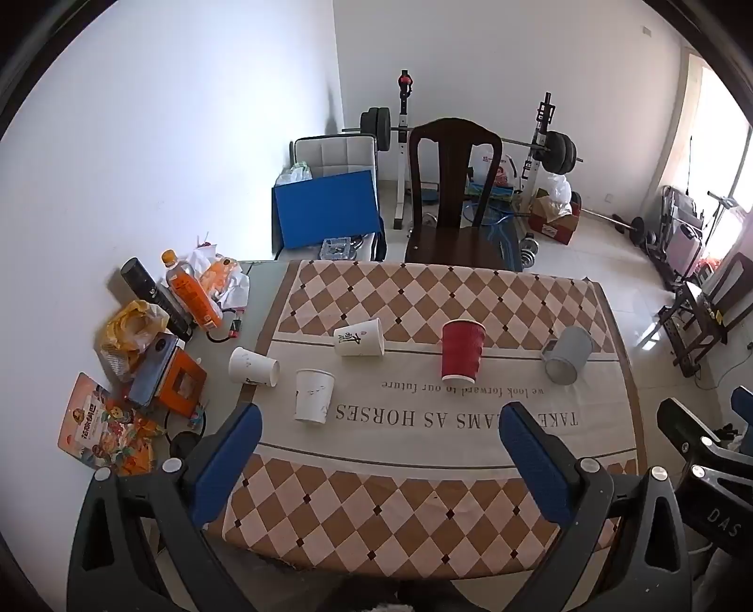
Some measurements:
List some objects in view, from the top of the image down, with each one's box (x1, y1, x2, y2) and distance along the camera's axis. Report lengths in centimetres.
1. barbell: [342, 107, 583, 175]; 145.7 cm
2. dark wooden chair: [405, 118, 505, 269]; 130.1 cm
3. blue board: [274, 170, 380, 249]; 117.1 cm
4. black spray can: [120, 258, 193, 341]; 45.4 cm
5. white paper cup: [333, 318, 385, 356]; 53.4 cm
6. red paper cup: [441, 319, 486, 384]; 50.8 cm
7. gray mug: [542, 326, 594, 385]; 47.3 cm
8. white paper cup: [228, 347, 280, 387]; 50.6 cm
9. orange box: [154, 348, 207, 418]; 46.7 cm
10. white paper cup: [295, 369, 335, 424]; 47.8 cm

